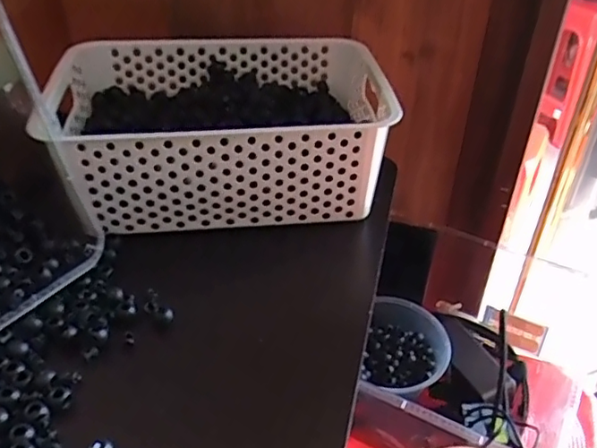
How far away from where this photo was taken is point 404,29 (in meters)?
0.66

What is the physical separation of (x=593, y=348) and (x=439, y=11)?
2.513ft

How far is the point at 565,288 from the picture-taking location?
3.227ft

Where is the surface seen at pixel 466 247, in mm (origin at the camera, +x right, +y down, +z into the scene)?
(227, 32, 783)

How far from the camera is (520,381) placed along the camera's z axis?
2.355ft

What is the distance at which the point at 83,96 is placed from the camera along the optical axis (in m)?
0.60

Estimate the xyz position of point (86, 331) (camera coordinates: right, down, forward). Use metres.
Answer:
(-0.157, 0.079, 0.442)

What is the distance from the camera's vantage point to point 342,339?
0.63m

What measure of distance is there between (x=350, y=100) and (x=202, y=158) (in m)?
0.21

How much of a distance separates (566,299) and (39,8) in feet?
3.15

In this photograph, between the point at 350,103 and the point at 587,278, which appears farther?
the point at 587,278

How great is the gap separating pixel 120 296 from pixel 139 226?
83mm

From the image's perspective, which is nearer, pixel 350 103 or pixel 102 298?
pixel 102 298

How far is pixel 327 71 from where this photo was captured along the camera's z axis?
0.64m

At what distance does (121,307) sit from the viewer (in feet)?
1.51

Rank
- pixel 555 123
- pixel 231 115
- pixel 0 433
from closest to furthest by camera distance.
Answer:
pixel 0 433
pixel 231 115
pixel 555 123

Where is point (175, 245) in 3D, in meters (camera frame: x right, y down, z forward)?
(-0.114, 0.020, 0.550)

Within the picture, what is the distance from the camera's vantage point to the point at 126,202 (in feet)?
1.67

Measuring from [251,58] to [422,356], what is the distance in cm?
40.9

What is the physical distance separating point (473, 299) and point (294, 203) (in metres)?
0.41

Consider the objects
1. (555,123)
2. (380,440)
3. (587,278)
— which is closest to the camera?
(380,440)

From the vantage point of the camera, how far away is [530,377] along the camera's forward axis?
2.470ft

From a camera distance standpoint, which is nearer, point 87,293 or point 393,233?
point 87,293
